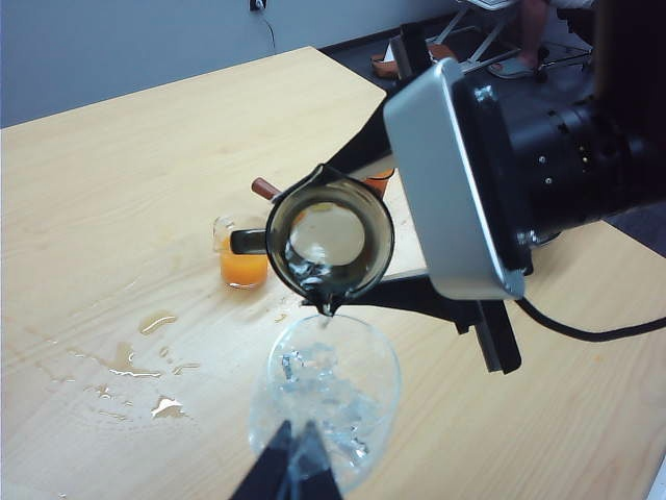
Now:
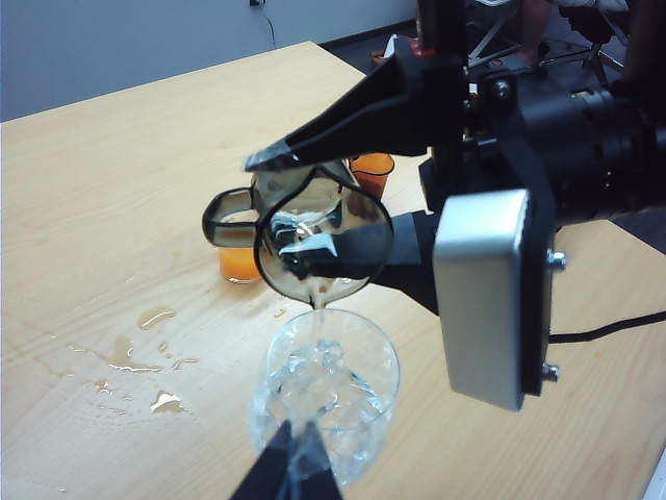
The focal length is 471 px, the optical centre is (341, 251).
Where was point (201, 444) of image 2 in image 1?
[202, 449]
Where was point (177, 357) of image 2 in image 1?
[178, 362]
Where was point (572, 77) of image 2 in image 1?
[572, 81]
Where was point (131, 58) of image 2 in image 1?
[132, 63]
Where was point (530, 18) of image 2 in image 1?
[529, 22]
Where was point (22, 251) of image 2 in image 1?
[23, 256]
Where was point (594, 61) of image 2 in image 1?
[594, 65]
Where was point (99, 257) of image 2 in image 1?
[100, 263]
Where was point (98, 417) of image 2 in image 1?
[99, 422]
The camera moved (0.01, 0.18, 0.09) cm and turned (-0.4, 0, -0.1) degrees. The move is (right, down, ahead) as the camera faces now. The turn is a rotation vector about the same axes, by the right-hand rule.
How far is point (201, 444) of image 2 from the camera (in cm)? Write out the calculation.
Same point in image 1: (202, 449)
Lens distortion: small
Without the rotation = (202, 449) rotated by (0.4, 0, 0.1) degrees = (202, 445)
Parallax in x = 202 - 201 = 1 px, too small to triangulate
Depth by eye ~ 38.2 cm
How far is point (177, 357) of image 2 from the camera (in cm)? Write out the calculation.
Same point in image 1: (178, 362)
Lens distortion: small
Without the rotation = (178, 362) rotated by (0.4, 0, 0.1) degrees = (178, 358)
Parallax in x = 178 - 177 = 1 px, too small to triangulate
Depth by eye ~ 43.0 cm
